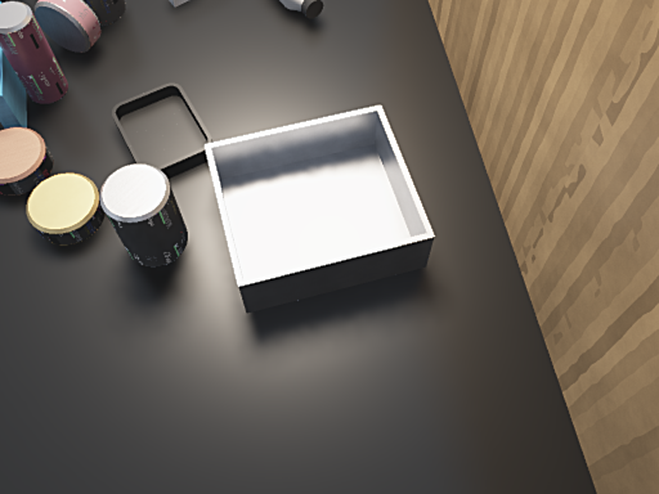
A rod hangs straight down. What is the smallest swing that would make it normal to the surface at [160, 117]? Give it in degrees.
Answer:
0°
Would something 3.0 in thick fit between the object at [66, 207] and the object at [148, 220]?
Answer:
No
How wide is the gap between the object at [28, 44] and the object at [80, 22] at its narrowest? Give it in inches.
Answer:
1.8 in
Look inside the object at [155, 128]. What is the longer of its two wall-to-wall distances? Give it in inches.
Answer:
4.5 in
